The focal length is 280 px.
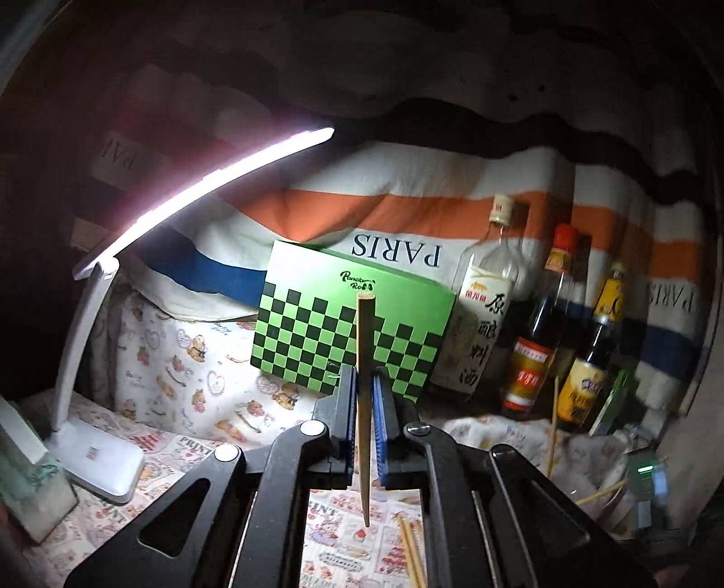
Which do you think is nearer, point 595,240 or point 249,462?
point 249,462

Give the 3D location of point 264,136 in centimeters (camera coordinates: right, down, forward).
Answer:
(-11.5, -19.8, 27.6)

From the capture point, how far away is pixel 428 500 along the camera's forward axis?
0.174ft

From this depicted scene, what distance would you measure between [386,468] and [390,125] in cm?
31.7

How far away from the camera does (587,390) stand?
0.863 ft

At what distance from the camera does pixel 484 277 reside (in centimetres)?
27.8

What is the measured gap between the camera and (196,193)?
158 mm

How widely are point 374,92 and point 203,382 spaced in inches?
17.74

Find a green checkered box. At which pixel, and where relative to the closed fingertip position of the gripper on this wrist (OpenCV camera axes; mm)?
(317, 326), offset (-39, -13, 121)

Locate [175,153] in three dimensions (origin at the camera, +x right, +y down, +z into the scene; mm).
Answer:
(-237, -191, 260)

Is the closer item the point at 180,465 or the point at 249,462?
the point at 249,462

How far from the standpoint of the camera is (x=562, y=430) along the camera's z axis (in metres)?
0.275

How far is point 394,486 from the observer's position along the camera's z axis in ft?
0.202

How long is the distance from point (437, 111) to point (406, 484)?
0.340 meters

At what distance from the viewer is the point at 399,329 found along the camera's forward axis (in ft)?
0.796

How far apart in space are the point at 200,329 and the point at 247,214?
154 millimetres

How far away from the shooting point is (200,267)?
303 mm

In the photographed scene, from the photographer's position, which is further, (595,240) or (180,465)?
(595,240)

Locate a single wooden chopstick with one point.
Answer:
(364,330)

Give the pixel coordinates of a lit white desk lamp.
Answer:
(95, 443)
